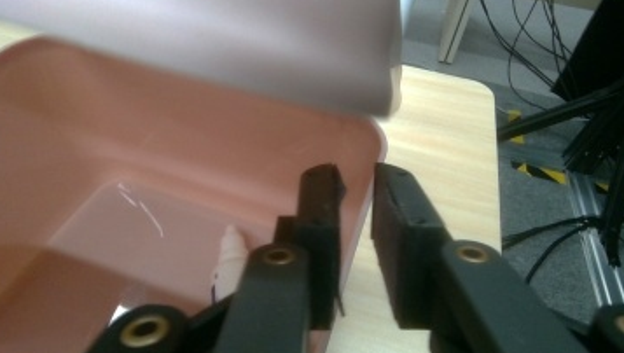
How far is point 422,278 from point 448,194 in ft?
0.885

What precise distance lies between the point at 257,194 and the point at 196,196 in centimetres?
5.4

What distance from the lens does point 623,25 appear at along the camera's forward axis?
0.989 metres

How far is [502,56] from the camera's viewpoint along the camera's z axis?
62.98 inches

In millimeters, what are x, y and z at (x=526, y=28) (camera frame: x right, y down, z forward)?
(1000, -686, 1717)

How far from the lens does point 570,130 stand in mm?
1319

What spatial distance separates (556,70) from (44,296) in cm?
183.9

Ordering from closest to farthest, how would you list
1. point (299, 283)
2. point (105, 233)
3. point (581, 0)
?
point (299, 283), point (105, 233), point (581, 0)

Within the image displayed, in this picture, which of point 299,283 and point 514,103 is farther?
point 514,103

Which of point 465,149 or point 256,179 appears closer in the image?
point 256,179

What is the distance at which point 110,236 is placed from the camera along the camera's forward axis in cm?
27.8

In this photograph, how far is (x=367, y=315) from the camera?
0.837 feet

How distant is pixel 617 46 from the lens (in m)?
1.025

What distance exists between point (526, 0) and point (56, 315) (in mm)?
2204

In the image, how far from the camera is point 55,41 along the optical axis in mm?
225

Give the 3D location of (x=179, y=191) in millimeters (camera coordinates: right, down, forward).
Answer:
(-105, 12, 303)

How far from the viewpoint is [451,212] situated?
31.4 cm

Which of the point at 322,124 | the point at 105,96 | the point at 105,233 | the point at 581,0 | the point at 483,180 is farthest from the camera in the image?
the point at 581,0

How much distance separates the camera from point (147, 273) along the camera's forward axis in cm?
26.2

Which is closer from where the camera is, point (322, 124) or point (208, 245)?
point (322, 124)

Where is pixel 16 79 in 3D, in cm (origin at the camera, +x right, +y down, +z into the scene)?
(-16.7, -5.5, 21.6)

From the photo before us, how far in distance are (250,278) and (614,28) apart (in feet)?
4.372
